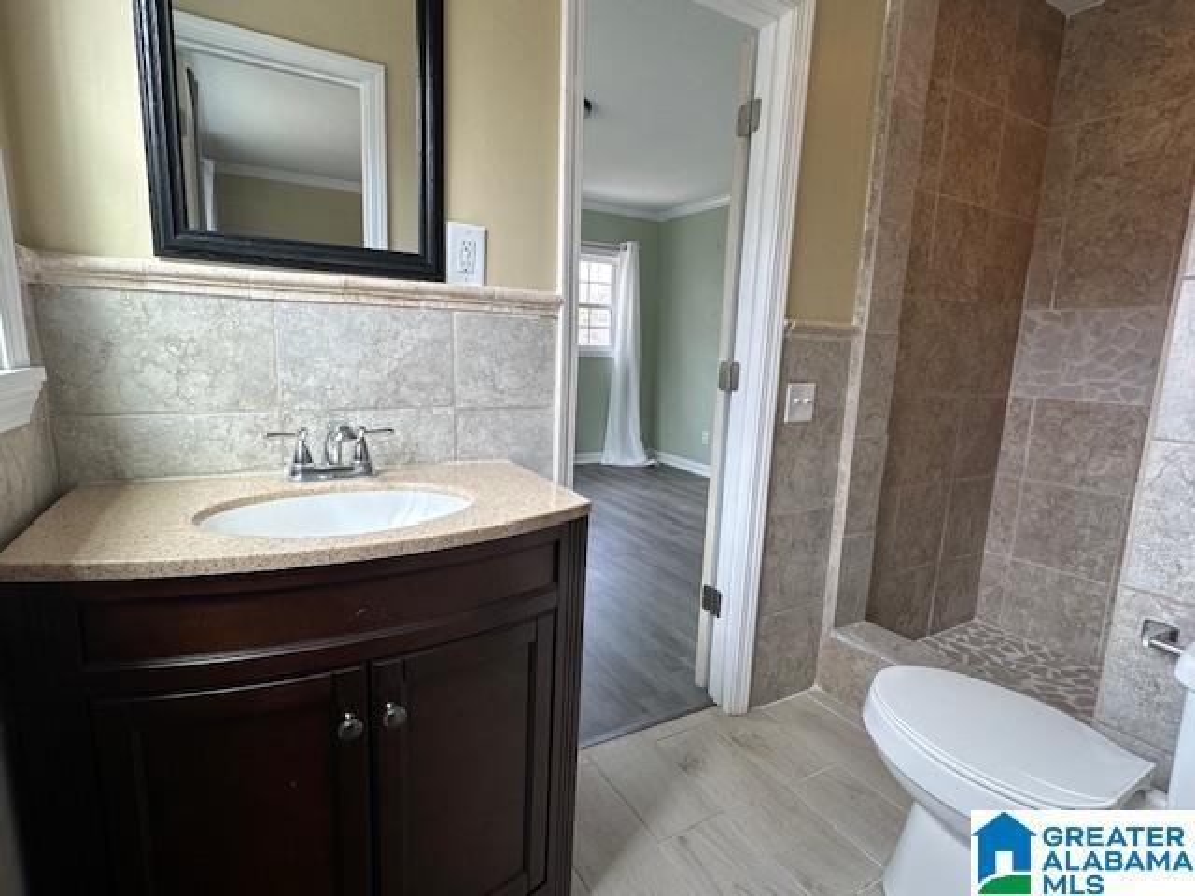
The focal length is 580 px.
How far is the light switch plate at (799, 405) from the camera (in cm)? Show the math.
Opposite edges: (799, 382), (799, 423)
Real span: about 12.9 cm
Span in the image = 423 - 382 = 41 px
Depth = focal length * real span / span in the image = 580 * 12.9 / 41 = 182.5 cm
